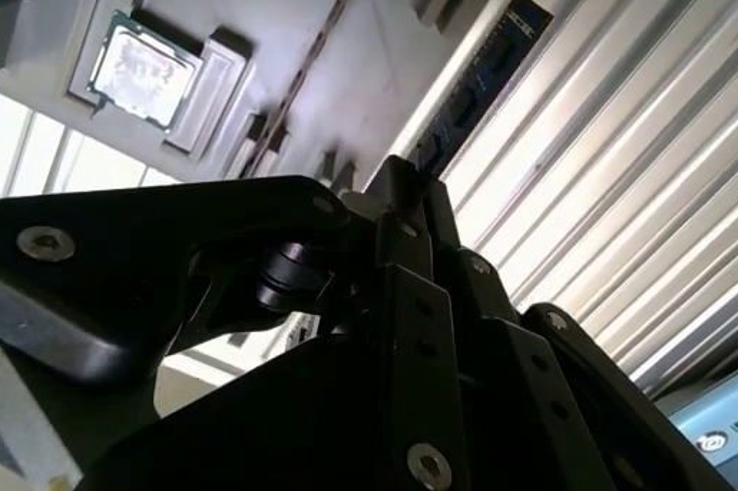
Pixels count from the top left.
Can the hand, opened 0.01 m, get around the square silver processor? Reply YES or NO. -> NO.
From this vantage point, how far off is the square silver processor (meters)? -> 0.228
